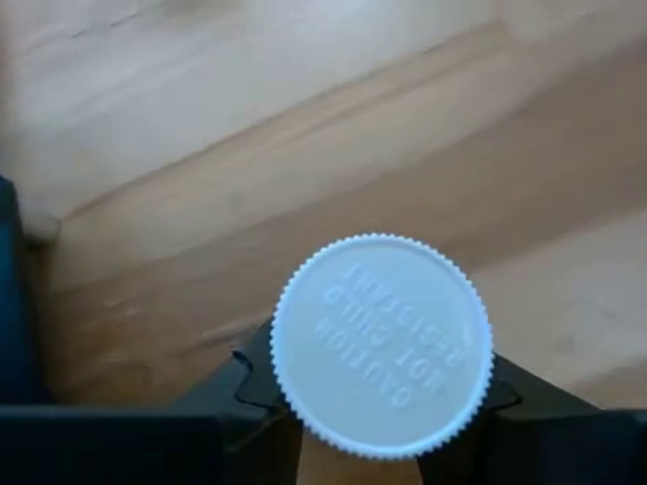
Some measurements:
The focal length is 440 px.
Of point column 111, row 325 and the white-capped medicine bottle at pixel column 382, row 342, the one farther from the camera is point column 111, row 325.
The direct distance between point column 146, row 287 and point column 55, row 319 works out to 0.030m.
From the lens, point column 68, row 395 is about 0.124m away.
The camera is separated from point column 537, row 367 by 0.107m.
Seen from the camera, point column 55, row 319 lies at a depth of 0.130m.
The range from the camera to point column 279, row 404 is 0.060m.
Point column 146, row 287 appears at a camera distance of 0.129m.
The vector from point column 537, row 367 to the white-capped medicine bottle at pixel column 382, row 342 has a length of 0.069m.
